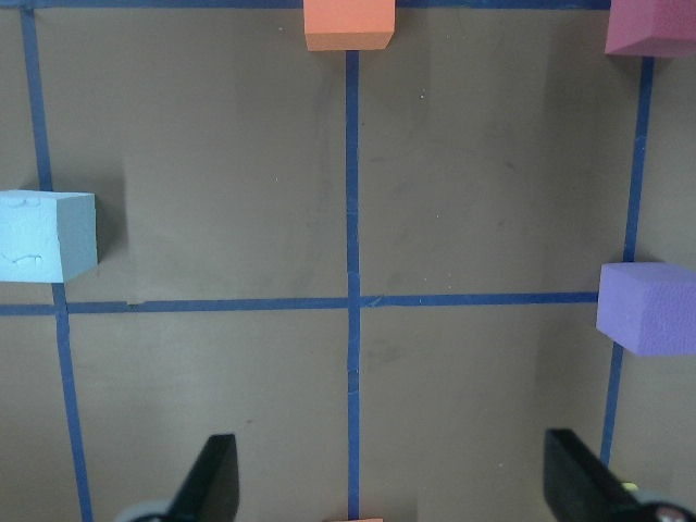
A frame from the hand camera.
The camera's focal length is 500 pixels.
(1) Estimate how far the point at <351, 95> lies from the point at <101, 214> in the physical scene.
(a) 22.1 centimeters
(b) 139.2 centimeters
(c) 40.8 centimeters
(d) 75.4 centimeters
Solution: a
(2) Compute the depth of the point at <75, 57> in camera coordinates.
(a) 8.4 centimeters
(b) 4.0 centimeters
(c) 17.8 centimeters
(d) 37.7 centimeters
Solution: d
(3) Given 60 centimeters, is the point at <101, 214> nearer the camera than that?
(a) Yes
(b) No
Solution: a
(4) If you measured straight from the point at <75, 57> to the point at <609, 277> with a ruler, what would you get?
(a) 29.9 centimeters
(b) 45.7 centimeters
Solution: b
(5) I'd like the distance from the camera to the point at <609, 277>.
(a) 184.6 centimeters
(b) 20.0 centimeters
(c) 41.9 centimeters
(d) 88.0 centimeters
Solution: c
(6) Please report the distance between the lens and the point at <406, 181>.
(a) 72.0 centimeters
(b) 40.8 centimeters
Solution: b
